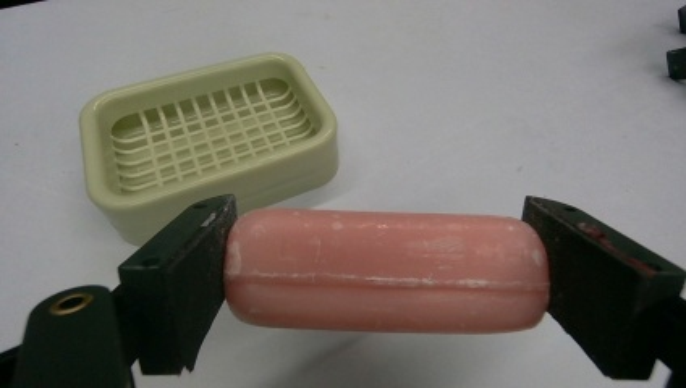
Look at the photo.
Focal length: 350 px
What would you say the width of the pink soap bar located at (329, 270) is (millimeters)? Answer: 26
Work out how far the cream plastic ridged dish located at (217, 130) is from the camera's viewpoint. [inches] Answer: 8.0
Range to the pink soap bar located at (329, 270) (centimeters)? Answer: 7.8
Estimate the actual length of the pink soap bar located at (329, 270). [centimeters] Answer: 7.3
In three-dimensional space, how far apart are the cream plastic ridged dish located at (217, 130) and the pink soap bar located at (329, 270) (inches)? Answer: 6.0
